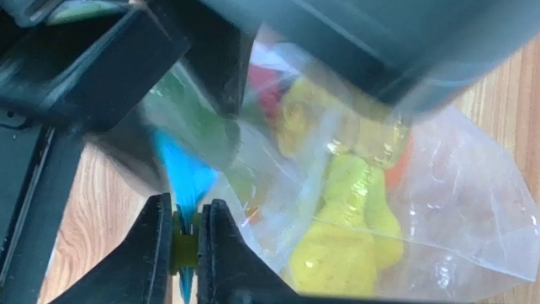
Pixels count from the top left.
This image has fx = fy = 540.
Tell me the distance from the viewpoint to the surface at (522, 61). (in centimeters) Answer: 41.1 cm.
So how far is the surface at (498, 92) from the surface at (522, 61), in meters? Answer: 0.029 m.
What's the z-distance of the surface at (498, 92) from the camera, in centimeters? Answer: 40.6 cm.
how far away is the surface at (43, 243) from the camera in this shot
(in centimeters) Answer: 39.0 cm.
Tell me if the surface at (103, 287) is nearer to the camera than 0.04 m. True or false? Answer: False.
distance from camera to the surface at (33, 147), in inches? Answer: 15.9 in.
